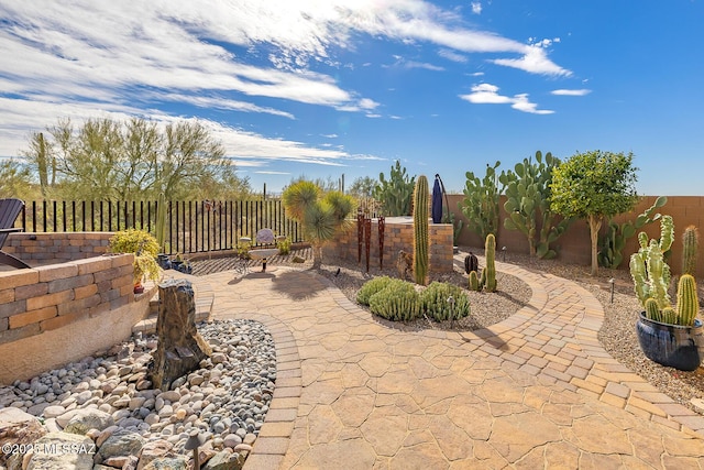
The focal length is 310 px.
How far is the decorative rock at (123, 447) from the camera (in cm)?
192.9
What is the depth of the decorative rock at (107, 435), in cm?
202.5
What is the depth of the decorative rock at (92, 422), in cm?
211.1
